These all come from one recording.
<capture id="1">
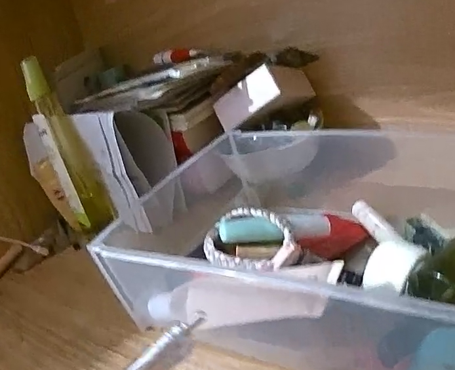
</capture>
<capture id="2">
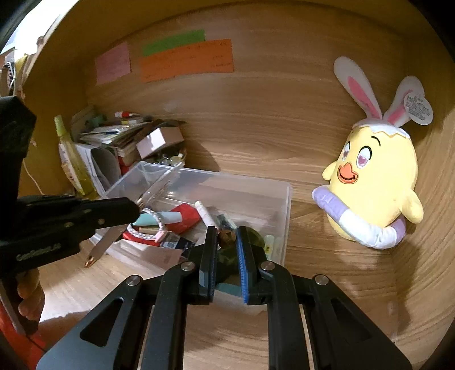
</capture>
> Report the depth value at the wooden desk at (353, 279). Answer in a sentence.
The wooden desk at (353, 279) lies at roughly 169mm from the camera.
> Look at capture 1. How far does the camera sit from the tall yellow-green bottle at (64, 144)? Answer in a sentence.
The range from the camera to the tall yellow-green bottle at (64, 144) is 406mm.
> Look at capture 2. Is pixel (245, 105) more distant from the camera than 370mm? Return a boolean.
false
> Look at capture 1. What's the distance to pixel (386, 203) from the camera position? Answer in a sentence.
Along the camera's viewing axis, pixel (386, 203) is 291mm out.
